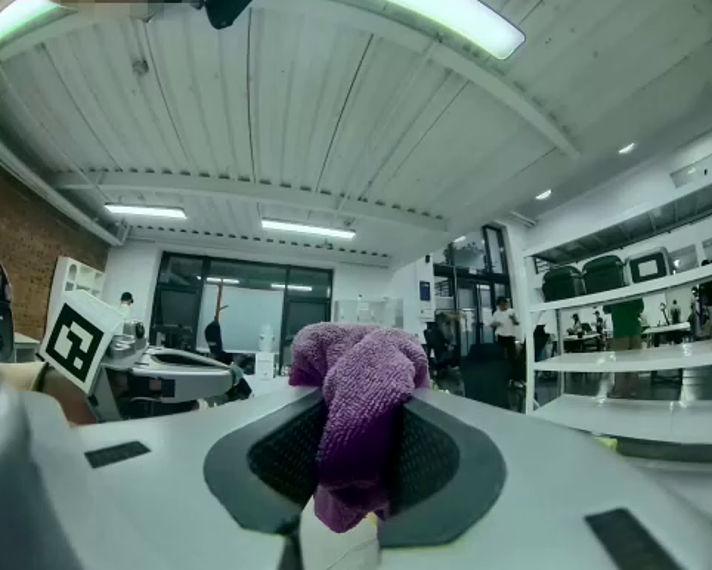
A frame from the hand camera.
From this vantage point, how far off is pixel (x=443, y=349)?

Approximately 4005 mm

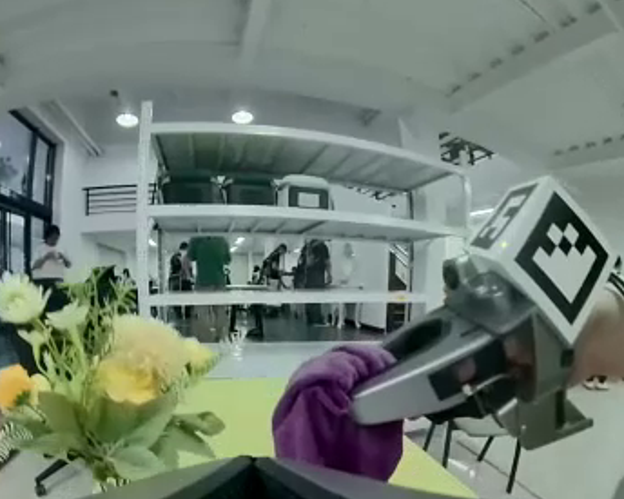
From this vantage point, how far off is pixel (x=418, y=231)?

Approximately 1772 mm

